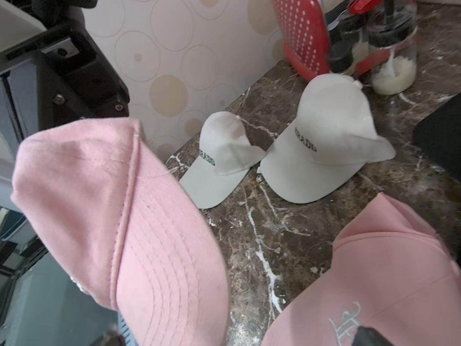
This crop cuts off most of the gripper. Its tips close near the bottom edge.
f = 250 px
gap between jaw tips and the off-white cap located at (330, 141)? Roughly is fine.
Straight-line range from the fingertips to the off-white cap located at (330, 141): 31 centimeters.
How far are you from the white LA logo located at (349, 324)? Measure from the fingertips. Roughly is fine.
The white LA logo located at (349, 324) sits 16 centimeters from the gripper's fingertips.
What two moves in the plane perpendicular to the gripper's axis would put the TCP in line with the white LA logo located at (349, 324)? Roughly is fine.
To line the gripper up with the white LA logo located at (349, 324) in its own frame, it should move 10 centimeters to the right and 10 centimeters down.
